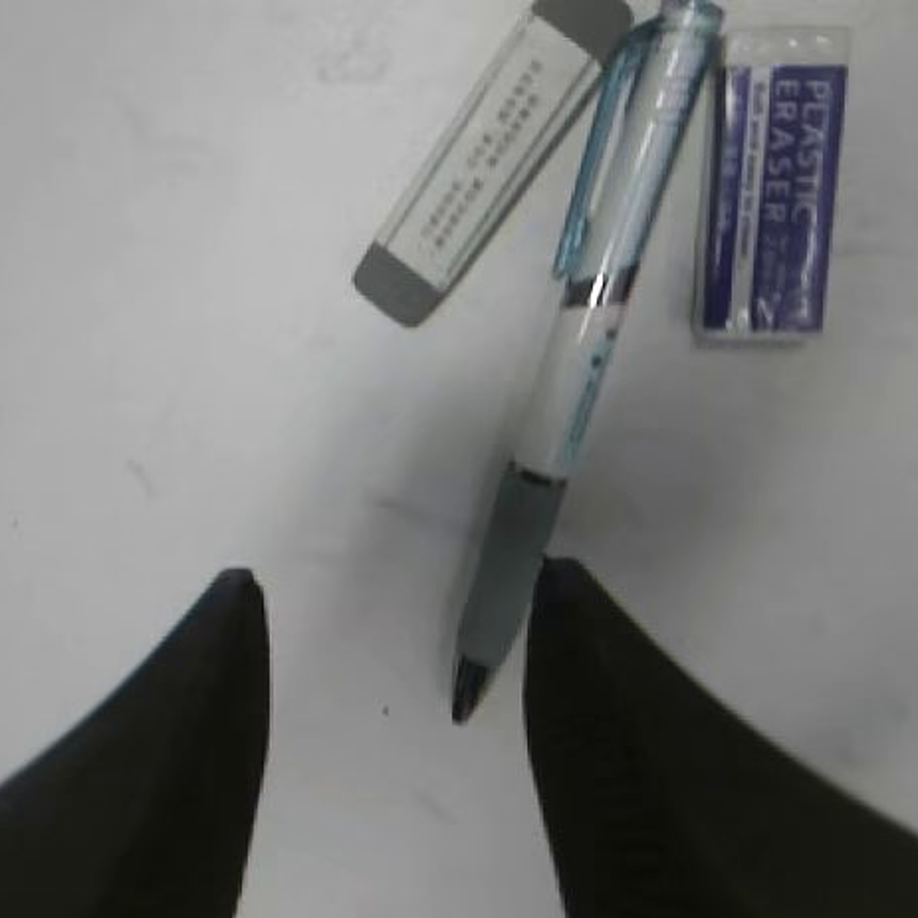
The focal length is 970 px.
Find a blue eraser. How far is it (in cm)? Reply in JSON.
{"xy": [776, 189], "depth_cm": 16.1}
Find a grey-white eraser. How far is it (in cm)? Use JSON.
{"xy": [482, 167], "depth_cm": 16.4}
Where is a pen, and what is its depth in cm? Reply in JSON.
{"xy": [593, 357], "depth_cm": 17.6}
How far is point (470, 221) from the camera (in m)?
0.17
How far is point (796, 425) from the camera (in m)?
0.18
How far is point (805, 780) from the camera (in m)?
0.07
